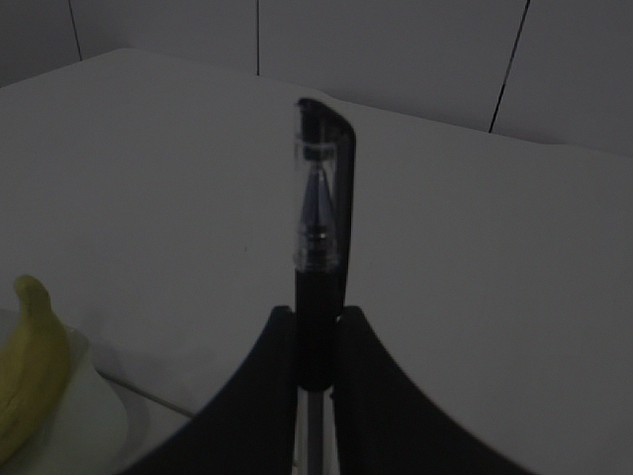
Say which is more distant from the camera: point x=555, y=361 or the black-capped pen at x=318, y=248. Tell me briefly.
Point x=555, y=361 lies farther out.
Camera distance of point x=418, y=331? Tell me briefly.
I'd estimate 0.391 m.
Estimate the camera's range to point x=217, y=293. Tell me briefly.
Roughly 0.412 m.
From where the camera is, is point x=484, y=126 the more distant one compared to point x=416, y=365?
Yes
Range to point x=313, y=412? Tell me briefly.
Depth: 0.120 m.
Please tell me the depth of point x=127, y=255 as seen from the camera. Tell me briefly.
0.444 m, roughly.
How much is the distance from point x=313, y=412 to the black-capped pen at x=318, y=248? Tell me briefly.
Best guess: 0.043 m.
